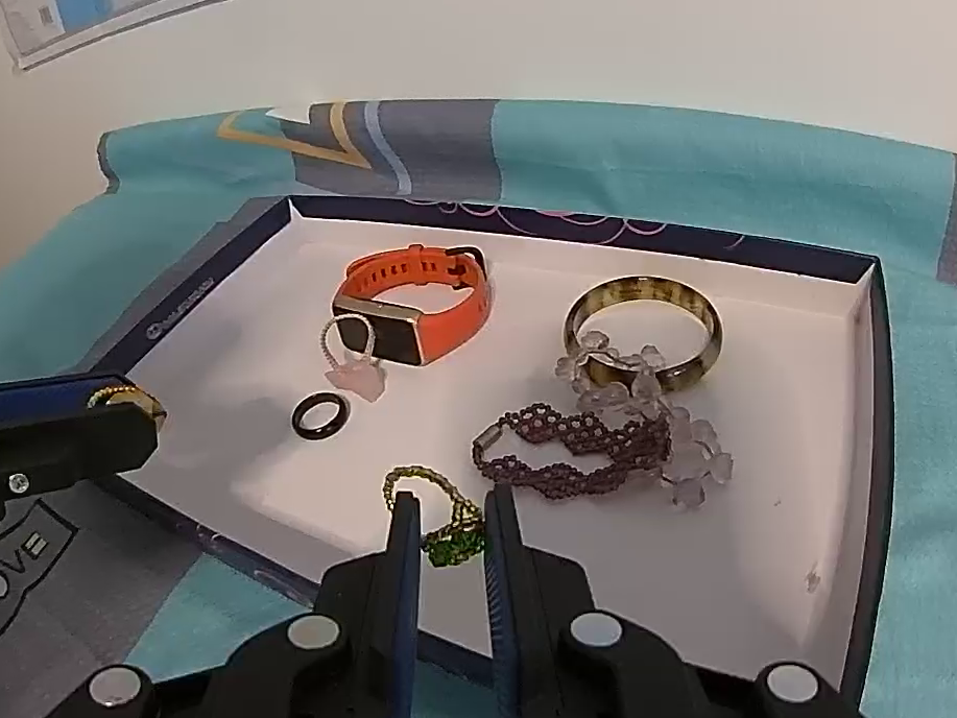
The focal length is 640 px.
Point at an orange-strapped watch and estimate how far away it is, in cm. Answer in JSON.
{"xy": [405, 334], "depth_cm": 24.8}
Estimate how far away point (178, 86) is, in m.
0.485
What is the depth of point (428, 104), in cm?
37.3
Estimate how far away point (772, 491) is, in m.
0.180
